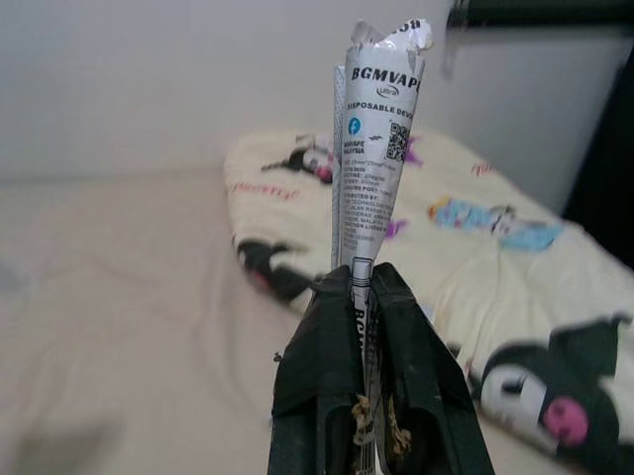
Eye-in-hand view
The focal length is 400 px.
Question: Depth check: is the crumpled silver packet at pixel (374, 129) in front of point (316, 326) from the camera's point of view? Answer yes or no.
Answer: No.

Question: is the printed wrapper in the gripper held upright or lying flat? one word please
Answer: upright

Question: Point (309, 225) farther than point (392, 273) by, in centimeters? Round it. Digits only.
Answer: 61

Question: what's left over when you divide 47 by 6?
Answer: 5

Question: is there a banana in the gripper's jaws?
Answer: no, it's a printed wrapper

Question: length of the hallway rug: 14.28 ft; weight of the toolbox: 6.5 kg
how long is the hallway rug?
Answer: 14.28 ft

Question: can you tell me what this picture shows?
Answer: a black gripper is holding up a crumpled printed wrapper above a pale bed or sheet, with cartoon-patterned fabric behind it.

